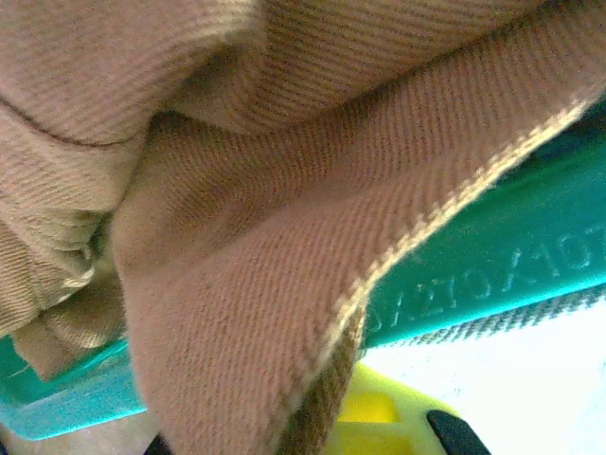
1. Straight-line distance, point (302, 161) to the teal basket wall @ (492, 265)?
3.8 centimetres
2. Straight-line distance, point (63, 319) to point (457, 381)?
15.5 centimetres
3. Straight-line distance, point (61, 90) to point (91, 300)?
8.4 centimetres
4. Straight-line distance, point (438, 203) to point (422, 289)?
2.1 centimetres
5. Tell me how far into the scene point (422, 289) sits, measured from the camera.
6.5 centimetres
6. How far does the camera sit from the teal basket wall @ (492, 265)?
6.0 centimetres
